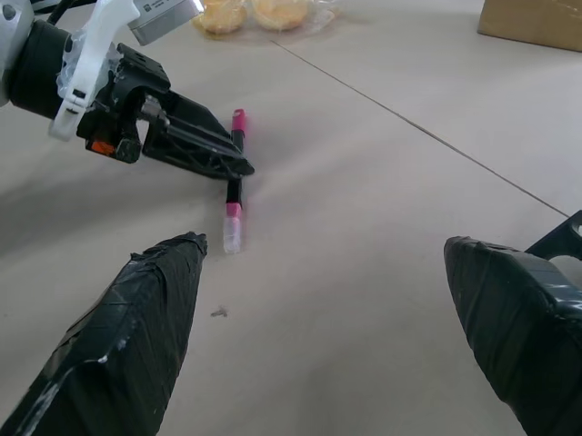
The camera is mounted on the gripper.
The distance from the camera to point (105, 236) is 21.9 cm.
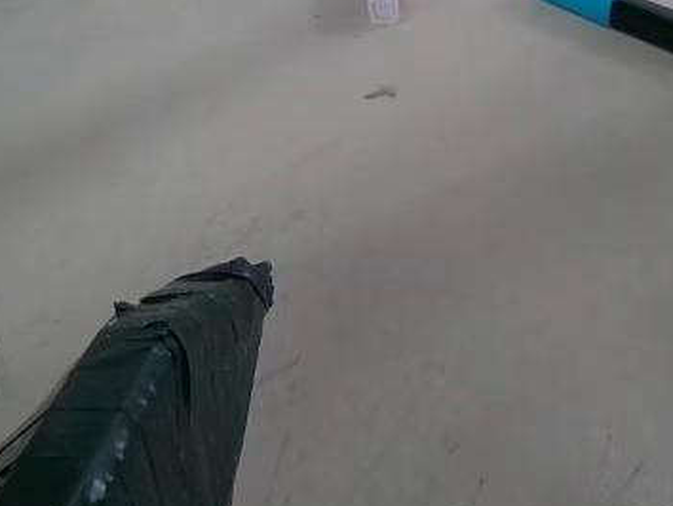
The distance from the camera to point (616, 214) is 15.3 cm.
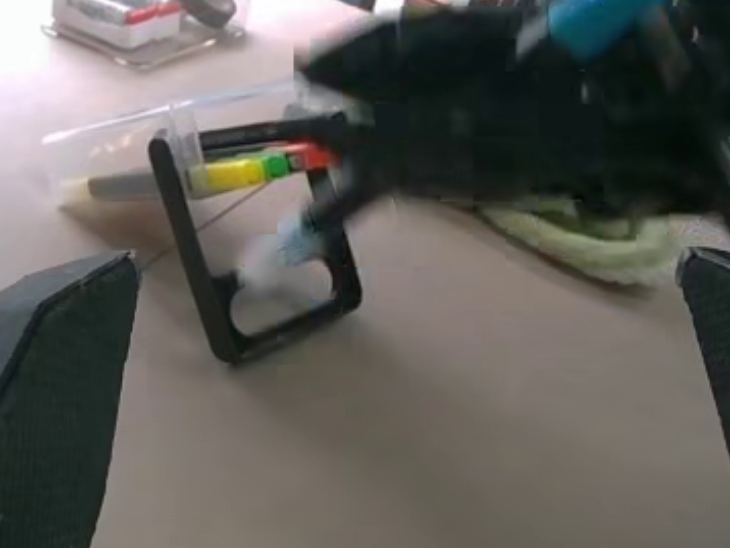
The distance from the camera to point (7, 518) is 6.5 cm.
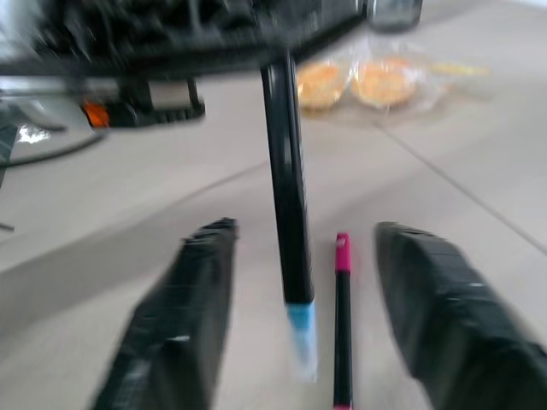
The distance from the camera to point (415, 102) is 33.7 cm.
